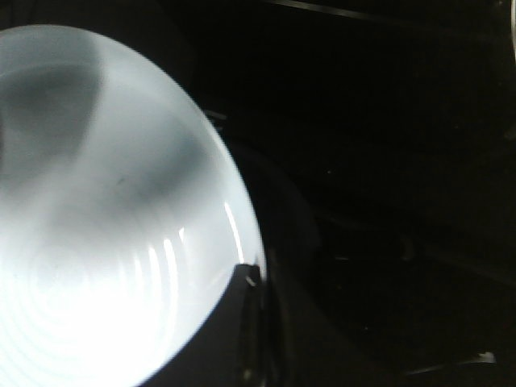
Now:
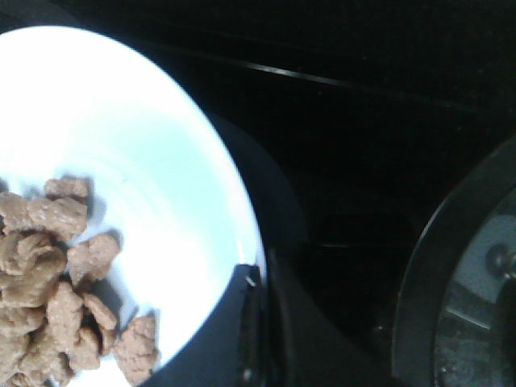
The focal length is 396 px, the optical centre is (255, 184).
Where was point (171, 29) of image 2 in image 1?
out of view
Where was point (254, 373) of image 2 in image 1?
on the gripper
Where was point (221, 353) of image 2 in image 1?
on the gripper
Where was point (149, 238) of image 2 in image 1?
out of view
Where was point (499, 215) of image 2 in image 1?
out of view
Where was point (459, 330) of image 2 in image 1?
out of view
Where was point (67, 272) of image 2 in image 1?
out of view
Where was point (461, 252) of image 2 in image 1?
out of view
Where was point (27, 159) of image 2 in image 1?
out of view
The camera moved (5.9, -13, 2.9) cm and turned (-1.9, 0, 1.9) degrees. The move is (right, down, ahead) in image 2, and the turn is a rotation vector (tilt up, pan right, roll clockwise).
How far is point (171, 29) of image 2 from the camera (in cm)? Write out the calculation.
In image 1: out of view, so can't triangulate
Depth by eye ≈ 17.9 cm
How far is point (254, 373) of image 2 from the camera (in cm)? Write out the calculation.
In image 1: it moves with the camera, so can't triangulate
Depth by eye ≈ 6.6 cm
